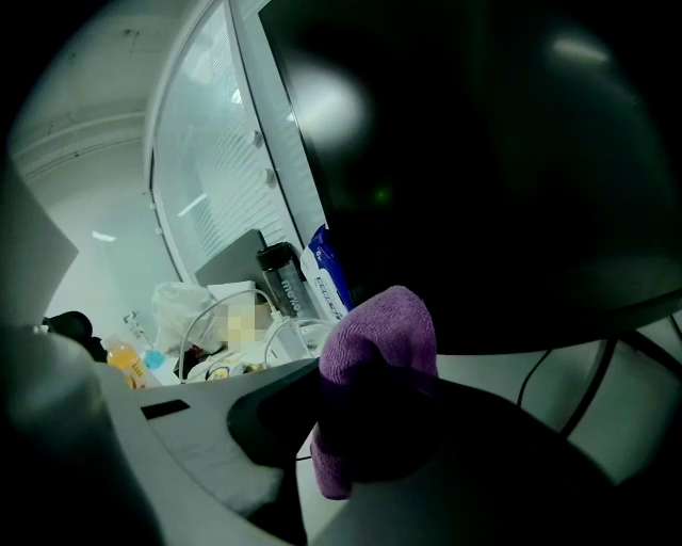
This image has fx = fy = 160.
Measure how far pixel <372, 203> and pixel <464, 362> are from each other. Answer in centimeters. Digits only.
21.7
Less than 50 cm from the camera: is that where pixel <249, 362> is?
Yep
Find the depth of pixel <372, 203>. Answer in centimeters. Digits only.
7.6
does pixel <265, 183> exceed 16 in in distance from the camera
Nope
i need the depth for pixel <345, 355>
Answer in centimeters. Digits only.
8.1
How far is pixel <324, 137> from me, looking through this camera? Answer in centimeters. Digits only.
7.2
